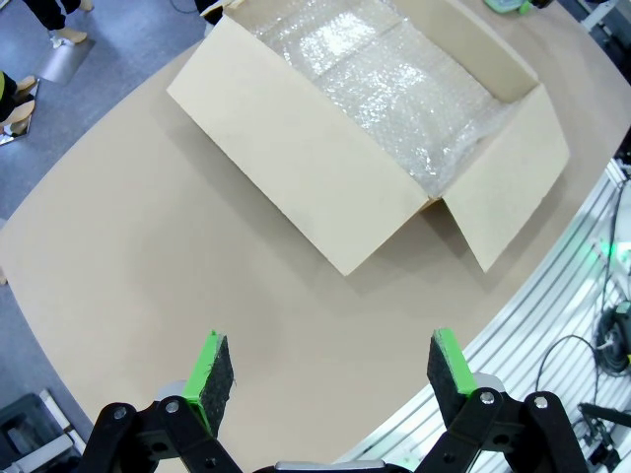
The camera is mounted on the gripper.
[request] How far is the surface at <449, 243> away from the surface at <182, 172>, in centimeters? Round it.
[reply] 37 cm
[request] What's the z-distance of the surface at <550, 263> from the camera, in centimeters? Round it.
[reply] 60 cm
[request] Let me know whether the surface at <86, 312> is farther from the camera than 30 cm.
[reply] yes
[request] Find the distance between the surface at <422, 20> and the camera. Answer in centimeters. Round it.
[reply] 47 cm
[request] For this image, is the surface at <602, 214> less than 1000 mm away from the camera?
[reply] yes
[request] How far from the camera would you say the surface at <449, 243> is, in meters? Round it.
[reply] 0.46 m
